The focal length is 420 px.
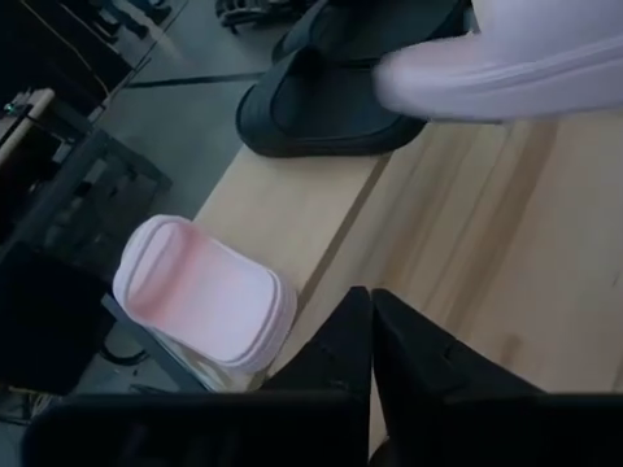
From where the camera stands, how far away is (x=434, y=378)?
0.06 meters

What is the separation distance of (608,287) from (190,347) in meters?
0.34

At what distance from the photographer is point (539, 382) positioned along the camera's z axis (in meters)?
0.33

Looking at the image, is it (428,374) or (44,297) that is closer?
(428,374)

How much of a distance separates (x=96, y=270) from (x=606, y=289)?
2.80m

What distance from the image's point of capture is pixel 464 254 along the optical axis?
0.42 metres

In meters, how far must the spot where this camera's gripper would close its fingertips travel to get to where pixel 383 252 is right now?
0.38

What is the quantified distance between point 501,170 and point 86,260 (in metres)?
2.88

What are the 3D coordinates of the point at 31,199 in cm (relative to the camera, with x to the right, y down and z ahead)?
(-169.6, -20.9, 261.6)

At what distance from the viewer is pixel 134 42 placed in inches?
164.47

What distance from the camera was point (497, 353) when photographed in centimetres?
35.5

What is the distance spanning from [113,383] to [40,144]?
1.40 m

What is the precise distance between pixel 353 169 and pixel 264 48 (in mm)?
2947

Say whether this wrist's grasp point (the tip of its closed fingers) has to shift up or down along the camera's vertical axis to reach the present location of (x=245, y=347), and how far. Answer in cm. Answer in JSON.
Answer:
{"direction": "down", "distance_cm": 5.7}

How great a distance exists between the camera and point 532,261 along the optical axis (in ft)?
1.24

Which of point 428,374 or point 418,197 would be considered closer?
point 428,374

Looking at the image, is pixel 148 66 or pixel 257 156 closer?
pixel 257 156

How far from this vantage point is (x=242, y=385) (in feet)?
1.00

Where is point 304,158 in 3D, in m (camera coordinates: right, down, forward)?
(-0.006, -0.072, 0.409)

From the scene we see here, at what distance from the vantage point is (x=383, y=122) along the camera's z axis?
1.053 feet

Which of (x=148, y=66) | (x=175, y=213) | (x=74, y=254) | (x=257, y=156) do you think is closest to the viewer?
(x=257, y=156)

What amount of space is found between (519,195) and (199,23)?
4303 mm

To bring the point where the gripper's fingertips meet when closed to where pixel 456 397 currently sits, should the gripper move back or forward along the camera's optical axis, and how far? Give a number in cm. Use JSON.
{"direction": "back", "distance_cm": 5.4}

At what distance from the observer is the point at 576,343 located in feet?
1.06

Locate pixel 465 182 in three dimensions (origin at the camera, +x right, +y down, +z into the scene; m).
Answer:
(0.173, -0.058, 0.465)

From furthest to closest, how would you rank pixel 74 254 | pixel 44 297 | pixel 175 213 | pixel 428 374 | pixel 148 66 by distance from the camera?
pixel 148 66
pixel 74 254
pixel 175 213
pixel 44 297
pixel 428 374

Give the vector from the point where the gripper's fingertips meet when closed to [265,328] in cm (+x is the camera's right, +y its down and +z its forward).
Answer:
(-4.6, 4.5, 18.0)
